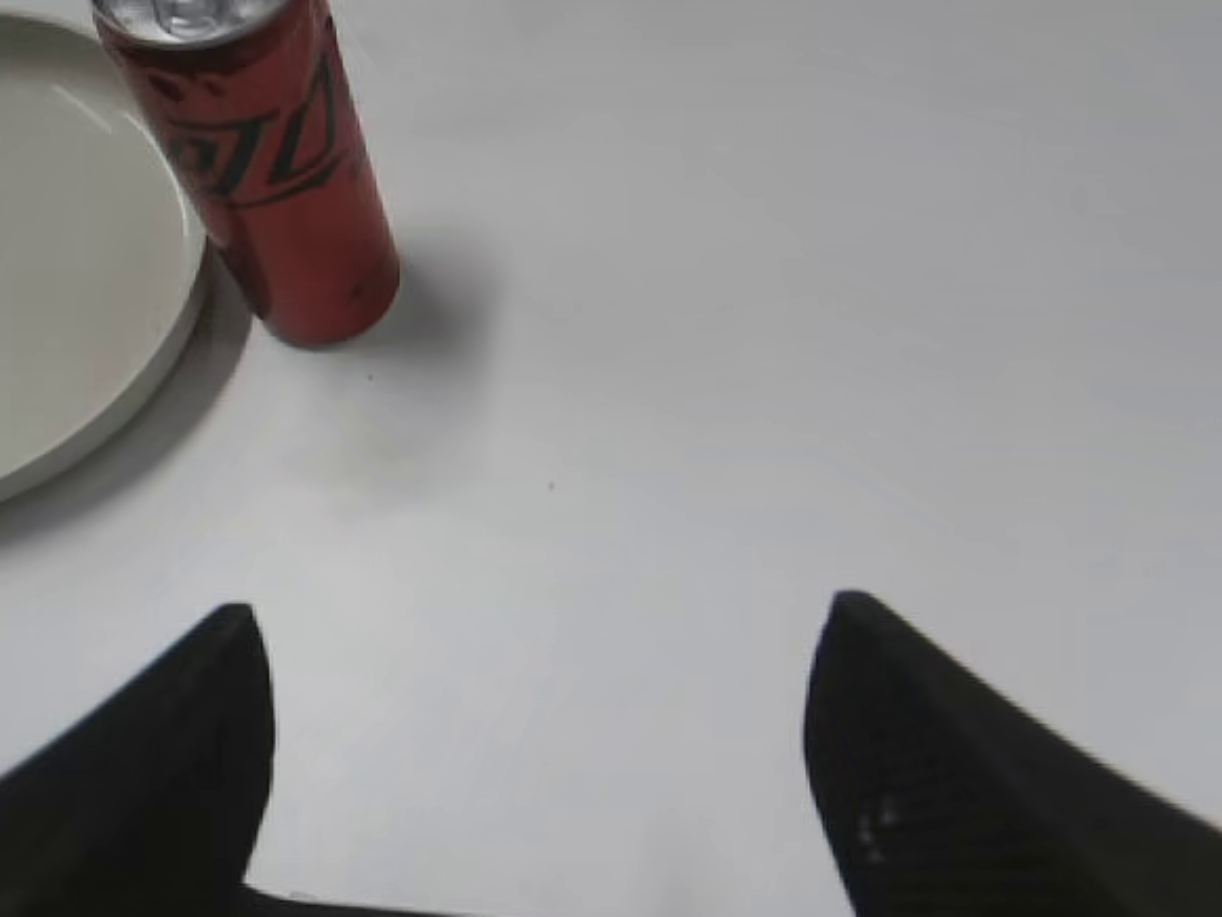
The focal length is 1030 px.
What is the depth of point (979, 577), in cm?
32.9
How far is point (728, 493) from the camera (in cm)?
34.3
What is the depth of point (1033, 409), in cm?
35.0
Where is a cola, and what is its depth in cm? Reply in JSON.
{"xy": [263, 167], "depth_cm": 29.2}
